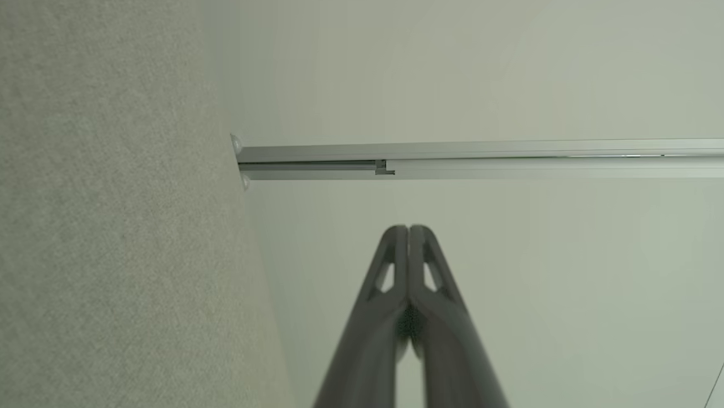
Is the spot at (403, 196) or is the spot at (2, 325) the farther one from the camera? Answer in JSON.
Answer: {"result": "spot at (403, 196)"}
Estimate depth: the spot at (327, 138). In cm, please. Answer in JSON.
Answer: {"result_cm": 71.0}
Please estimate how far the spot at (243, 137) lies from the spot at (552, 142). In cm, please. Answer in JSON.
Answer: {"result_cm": 52.7}
